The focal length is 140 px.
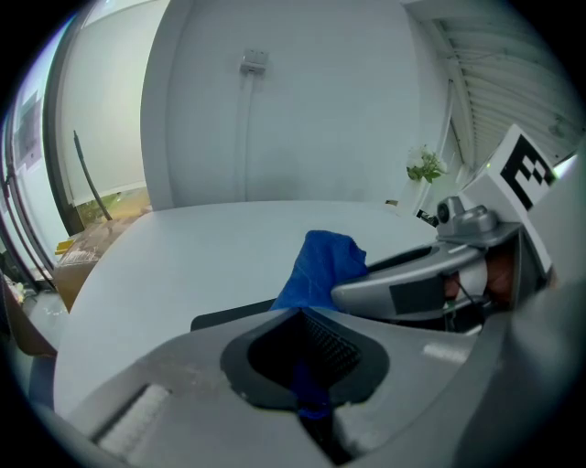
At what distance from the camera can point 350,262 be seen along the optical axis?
0.373 ft

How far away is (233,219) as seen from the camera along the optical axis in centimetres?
31.2

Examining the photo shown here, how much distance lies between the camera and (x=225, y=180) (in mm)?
464

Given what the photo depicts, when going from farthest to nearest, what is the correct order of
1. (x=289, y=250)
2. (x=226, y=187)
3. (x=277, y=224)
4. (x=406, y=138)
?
(x=406, y=138)
(x=226, y=187)
(x=277, y=224)
(x=289, y=250)

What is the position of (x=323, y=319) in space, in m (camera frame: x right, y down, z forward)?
(0.018, 0.056, 0.084)

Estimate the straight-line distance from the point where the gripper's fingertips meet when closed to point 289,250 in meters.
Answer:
0.14

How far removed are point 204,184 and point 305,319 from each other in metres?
0.55

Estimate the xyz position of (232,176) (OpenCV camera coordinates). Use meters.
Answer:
(-0.247, -0.227, 0.468)

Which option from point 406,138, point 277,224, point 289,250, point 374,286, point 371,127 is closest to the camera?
point 374,286

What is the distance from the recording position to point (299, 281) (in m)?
0.11

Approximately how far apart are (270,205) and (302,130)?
0.35 metres

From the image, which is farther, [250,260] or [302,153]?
[302,153]

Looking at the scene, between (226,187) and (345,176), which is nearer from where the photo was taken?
(226,187)

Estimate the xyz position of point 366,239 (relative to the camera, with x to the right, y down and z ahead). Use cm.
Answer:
(16.8, 0.8, 31.3)

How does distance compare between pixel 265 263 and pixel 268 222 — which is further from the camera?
pixel 268 222

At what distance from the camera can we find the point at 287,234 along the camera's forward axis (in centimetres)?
28.9

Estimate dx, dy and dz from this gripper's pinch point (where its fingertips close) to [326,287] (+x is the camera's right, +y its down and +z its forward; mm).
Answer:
(17, -10, 2)

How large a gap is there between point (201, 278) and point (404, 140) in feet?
4.16

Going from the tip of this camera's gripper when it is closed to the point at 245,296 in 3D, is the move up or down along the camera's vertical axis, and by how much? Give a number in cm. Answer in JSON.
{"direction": "down", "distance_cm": 2.2}

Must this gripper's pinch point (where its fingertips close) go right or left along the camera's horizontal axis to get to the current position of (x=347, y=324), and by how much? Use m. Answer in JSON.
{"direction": "right", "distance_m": 0.023}

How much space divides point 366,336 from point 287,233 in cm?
25.0

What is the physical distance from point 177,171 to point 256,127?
1.052ft

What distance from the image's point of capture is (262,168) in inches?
19.75

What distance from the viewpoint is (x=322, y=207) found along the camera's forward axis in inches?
18.25

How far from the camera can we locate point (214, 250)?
215 millimetres

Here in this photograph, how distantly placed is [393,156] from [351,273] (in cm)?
104.9

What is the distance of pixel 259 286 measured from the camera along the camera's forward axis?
0.17 meters
